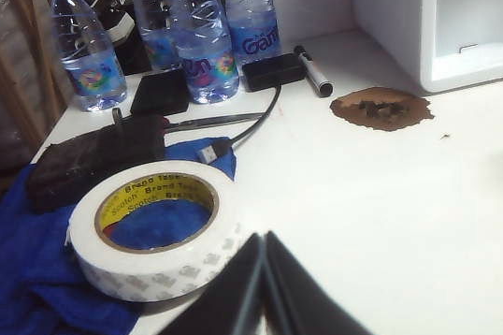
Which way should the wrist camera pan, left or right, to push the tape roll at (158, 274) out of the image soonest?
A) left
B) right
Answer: B
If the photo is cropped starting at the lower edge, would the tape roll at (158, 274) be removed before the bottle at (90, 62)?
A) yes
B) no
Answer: A
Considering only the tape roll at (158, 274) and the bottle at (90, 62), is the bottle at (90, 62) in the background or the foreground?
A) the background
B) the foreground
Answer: A
